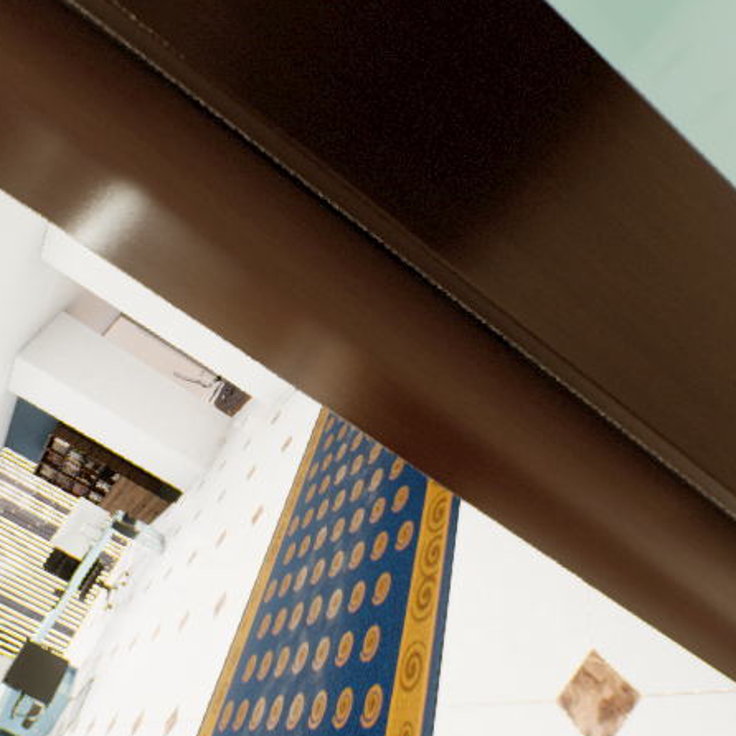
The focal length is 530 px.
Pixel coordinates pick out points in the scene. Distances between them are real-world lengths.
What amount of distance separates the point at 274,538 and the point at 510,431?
10.6ft

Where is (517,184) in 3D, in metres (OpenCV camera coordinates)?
(0.15, -0.18, 0.54)

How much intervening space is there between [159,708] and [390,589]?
98.7 inches

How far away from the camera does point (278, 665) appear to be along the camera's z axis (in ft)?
8.37

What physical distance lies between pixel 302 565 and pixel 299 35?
2.92 metres

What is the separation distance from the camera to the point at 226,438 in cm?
779

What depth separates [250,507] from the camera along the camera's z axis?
459 centimetres

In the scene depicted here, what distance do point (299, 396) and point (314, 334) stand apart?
4.92 meters

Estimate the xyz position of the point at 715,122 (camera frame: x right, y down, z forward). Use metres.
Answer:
(1.40, -1.00, 2.30)

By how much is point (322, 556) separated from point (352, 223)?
2612 millimetres

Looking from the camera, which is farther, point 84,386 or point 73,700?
point 84,386

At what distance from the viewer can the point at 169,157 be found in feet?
1.66

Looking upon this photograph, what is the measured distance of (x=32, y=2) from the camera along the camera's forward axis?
43 centimetres

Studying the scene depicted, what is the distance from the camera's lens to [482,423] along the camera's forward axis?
2.21ft

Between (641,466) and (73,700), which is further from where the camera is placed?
(73,700)

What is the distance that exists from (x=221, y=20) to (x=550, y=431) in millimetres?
548

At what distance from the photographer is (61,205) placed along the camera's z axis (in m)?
0.58

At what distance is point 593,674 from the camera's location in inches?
52.6

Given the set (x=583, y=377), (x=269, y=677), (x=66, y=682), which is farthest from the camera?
(x=66, y=682)

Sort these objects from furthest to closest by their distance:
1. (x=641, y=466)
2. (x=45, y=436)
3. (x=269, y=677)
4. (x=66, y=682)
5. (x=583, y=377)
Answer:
(x=45, y=436)
(x=66, y=682)
(x=269, y=677)
(x=641, y=466)
(x=583, y=377)

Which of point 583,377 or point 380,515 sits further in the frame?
point 380,515

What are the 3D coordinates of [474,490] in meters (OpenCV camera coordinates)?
(0.15, 0.18, 0.77)

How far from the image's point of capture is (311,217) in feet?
1.71
